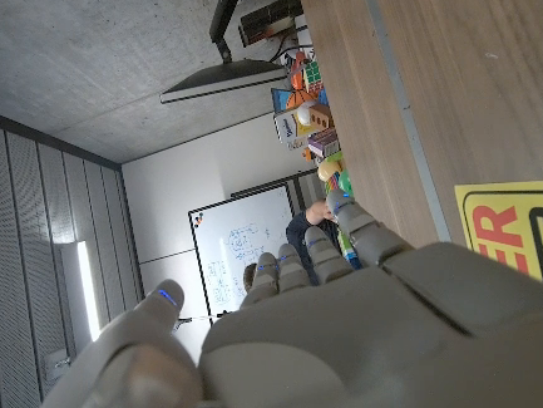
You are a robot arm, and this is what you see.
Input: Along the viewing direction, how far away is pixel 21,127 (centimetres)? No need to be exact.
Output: About 138 cm.
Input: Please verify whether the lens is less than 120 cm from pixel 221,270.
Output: Nope.
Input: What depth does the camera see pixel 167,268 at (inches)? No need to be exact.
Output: About 80 in.
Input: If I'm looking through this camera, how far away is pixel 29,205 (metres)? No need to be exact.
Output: About 1.30 m.
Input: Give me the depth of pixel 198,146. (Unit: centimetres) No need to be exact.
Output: About 218 cm.
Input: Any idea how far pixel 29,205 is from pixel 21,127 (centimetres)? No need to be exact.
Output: About 42 cm.
